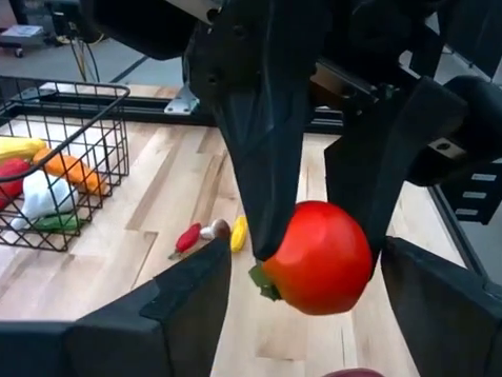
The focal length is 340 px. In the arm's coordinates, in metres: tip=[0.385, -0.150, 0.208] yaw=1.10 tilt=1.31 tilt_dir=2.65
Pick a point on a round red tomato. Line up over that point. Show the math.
Round red tomato: pixel (317, 270)
Spot straight below the gripper: (308, 250)
Gap right in the picture ≈ -0.001 m
Gap up in the picture ≈ -0.018 m
Picture right, in the arm's axes = (cos(yaw), sin(yaw)) = (cos(1.10), sin(1.10)) = (0.454, 0.891)
Picture up, in the arm's axes = (-sin(yaw), cos(yaw)) = (-0.891, 0.454)
Move = gap right × picture right + gap up × picture up = -0.001 × (0.454, 0.891) + (-0.018) × (-0.891, 0.454) = (0.016, -0.009) m
New position = tip + move = (0.385, -0.150) + (0.016, -0.009) = (0.401, -0.159) m
Length of the move = √(0.016² + (-0.009)²) = 0.018 m
Lined up to begin with (within 0.02 m)? 0.018 < 0.02, so yes
